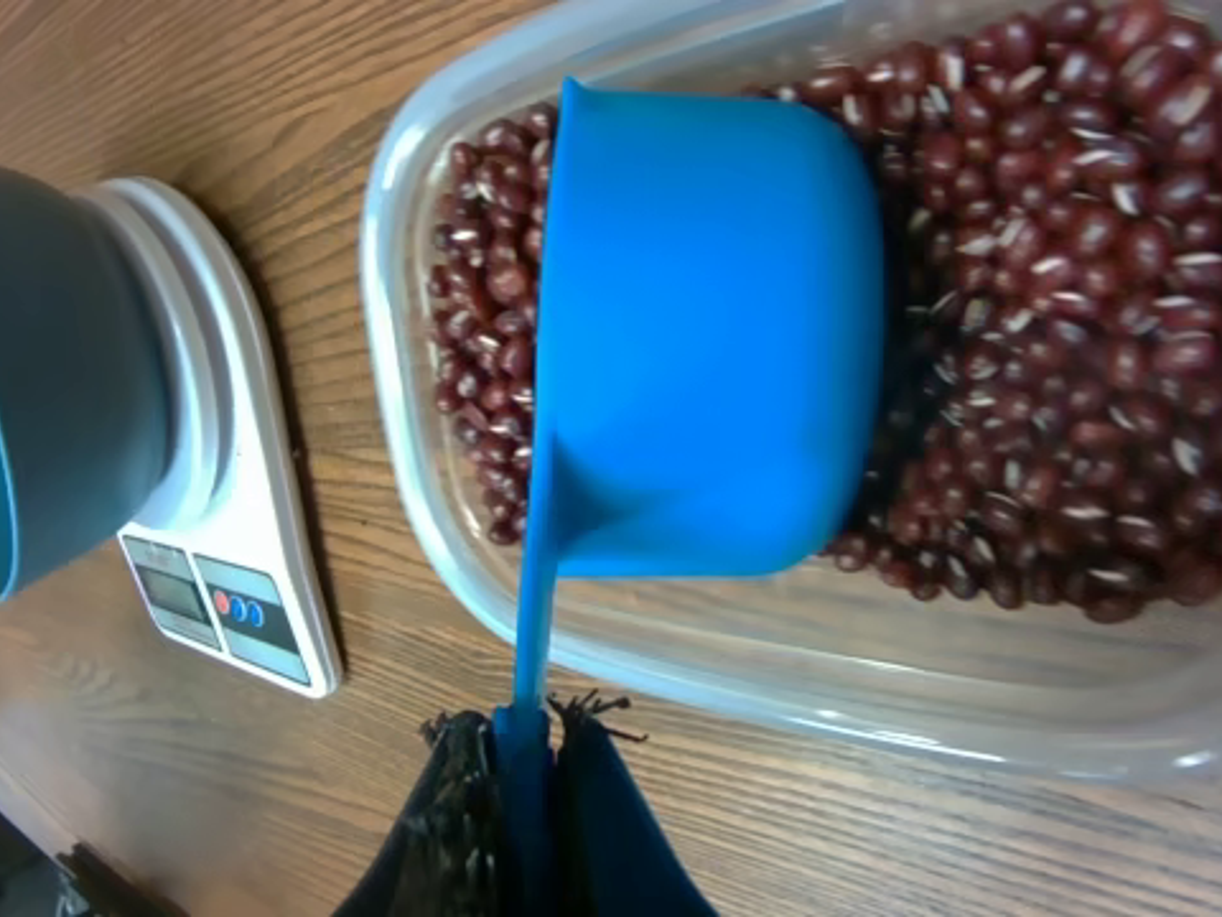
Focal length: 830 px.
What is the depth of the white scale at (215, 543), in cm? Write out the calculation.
Physical span ≈ 21.7 cm
Opposite edges: (137, 180), (245, 670)
Span in pixels = √((245 - 137)² + (670 - 180)²) = 502 px
Depth = focal length × physical span / span in pixels = 830 × 21.7 / 502 = 35.9 cm
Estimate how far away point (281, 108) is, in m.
0.287
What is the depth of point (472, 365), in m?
0.168
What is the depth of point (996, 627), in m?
0.163
